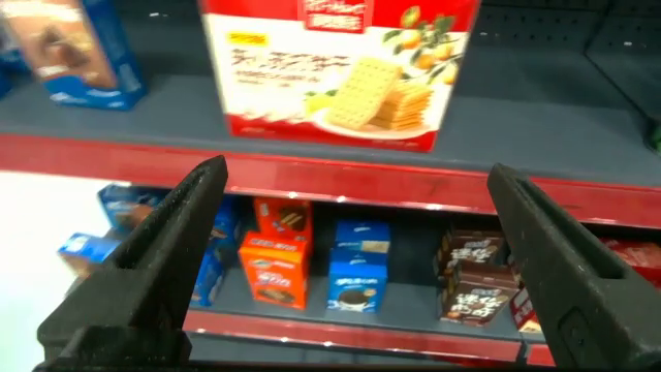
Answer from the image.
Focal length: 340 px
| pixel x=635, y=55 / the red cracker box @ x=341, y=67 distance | 50.8 cm |
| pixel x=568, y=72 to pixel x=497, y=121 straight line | 18.7 cm |
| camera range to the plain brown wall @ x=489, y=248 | no plain brown wall in this image |
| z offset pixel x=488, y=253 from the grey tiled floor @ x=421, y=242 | not in frame |
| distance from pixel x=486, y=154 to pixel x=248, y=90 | 23.0 cm |
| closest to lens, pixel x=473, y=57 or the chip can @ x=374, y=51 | chip can not found |
